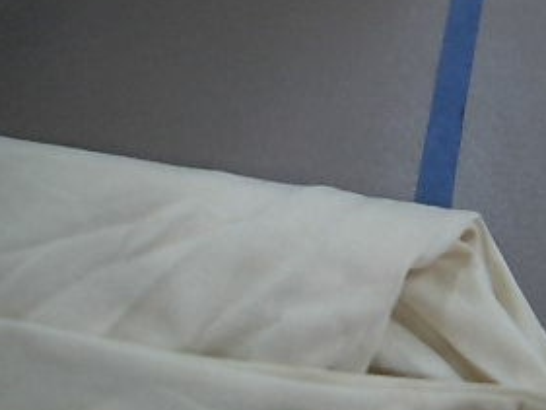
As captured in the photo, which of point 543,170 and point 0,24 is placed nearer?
point 0,24

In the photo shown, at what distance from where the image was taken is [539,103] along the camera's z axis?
0.856ft

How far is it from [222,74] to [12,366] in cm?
9.4

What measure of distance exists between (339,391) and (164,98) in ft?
0.290

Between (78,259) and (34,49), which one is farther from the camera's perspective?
(34,49)

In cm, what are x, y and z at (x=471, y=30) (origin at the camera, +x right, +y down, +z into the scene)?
(5.9, -5.2, 26.6)

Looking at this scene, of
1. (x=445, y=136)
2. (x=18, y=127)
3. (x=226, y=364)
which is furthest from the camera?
(x=445, y=136)

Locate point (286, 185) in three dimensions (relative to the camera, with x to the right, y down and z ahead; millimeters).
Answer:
(3, -5, 220)

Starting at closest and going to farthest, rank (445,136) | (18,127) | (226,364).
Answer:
(226,364) < (18,127) < (445,136)

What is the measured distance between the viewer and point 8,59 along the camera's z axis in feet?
0.740

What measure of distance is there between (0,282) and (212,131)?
0.067 meters

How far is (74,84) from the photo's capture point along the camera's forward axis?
0.746 ft

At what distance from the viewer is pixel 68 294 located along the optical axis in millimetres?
197

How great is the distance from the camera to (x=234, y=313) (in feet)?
0.657

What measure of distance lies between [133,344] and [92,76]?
0.073 m

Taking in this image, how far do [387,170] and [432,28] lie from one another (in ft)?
0.168

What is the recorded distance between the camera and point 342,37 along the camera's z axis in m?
0.254

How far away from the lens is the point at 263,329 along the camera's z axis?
0.199m

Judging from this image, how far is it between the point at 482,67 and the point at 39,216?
0.136 metres

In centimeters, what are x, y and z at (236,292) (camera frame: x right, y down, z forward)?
(-0.8, 1.9, 20.2)

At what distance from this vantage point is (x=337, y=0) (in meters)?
0.258

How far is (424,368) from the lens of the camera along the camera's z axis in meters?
0.207

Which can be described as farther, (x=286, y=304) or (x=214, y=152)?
(x=214, y=152)
